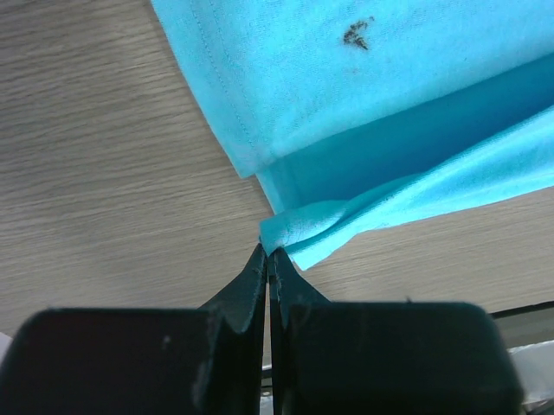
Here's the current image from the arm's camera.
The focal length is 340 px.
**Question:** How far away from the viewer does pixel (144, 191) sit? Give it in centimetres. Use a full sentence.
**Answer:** In this image, the depth of pixel (144, 191) is roughly 17.6 centimetres.

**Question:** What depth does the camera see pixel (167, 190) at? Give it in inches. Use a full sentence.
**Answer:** The range from the camera to pixel (167, 190) is 7.0 inches.

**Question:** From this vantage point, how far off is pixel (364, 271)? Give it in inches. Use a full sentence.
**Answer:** Pixel (364, 271) is at a depth of 10.3 inches.

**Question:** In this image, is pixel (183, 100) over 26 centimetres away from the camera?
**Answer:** no

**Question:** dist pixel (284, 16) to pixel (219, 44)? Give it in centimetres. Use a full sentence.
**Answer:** The distance separating pixel (284, 16) and pixel (219, 44) is roughly 2.6 centimetres.

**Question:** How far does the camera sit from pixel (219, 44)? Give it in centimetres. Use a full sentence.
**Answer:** From the viewpoint of this photo, pixel (219, 44) is 12.6 centimetres away.

